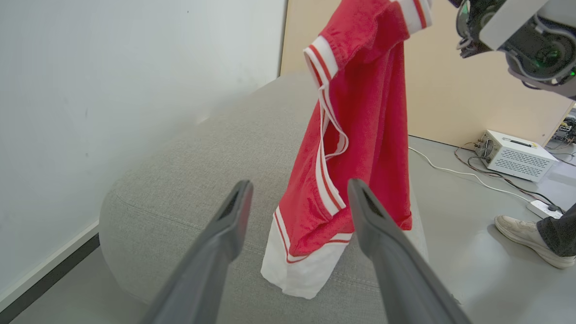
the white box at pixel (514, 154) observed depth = 1.225m.
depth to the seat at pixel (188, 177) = 0.402m.
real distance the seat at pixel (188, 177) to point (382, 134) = 0.313m.
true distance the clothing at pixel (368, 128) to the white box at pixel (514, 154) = 1.544m.
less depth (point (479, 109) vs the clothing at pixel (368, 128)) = The clothing at pixel (368, 128).
